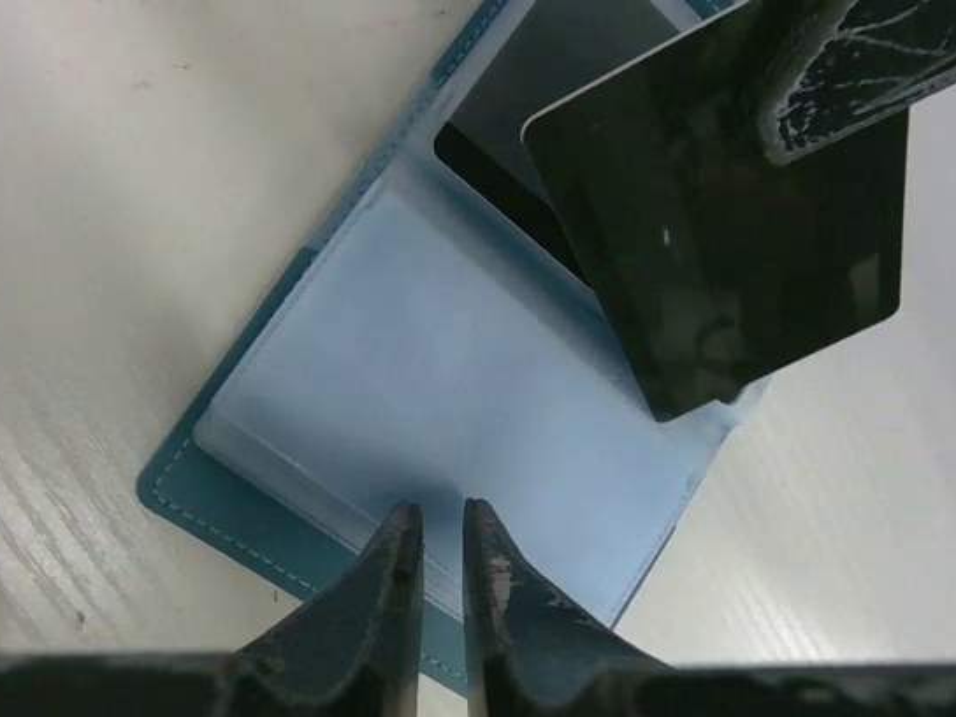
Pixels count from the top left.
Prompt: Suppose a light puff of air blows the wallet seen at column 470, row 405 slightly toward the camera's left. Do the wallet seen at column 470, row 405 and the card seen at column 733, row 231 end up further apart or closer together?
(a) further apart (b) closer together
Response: a

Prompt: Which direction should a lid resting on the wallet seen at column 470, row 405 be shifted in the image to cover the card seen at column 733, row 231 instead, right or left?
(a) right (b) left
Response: a

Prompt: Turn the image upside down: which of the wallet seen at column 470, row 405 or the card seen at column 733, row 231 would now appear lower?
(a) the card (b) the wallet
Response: a

